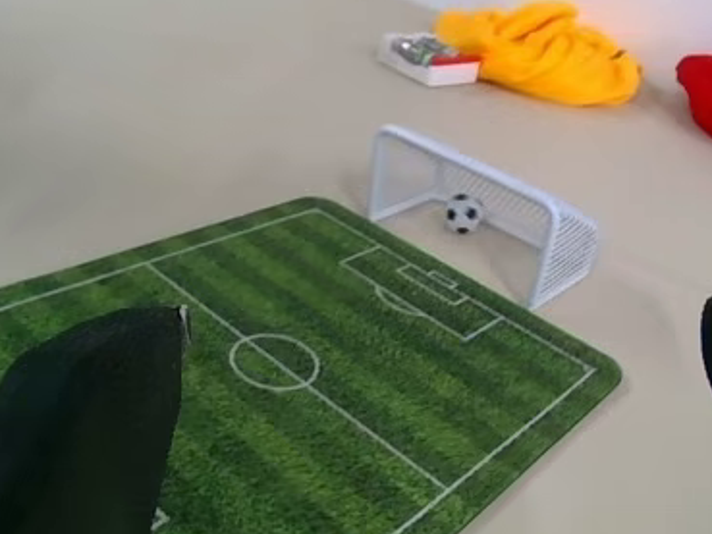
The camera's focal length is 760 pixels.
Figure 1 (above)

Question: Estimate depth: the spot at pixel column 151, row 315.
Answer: It's about 0.094 m away.

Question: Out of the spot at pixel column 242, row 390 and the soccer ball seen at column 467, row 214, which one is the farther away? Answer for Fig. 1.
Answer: the soccer ball seen at column 467, row 214

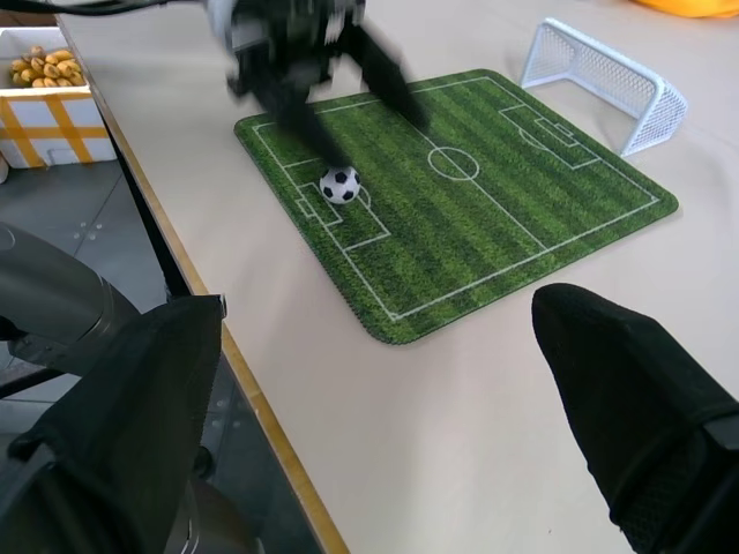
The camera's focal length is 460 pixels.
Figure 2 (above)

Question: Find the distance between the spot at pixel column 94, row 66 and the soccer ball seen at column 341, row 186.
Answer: Just about 0.243 m.

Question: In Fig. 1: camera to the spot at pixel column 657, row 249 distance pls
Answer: Close to 0.452 m.

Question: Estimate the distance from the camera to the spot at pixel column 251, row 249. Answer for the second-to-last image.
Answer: I'd estimate 0.386 m.

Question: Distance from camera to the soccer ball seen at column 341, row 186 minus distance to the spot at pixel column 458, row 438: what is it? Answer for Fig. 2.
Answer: It's 0.074 m deeper.

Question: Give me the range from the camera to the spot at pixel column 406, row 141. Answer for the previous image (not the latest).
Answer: The depth is 0.397 m.

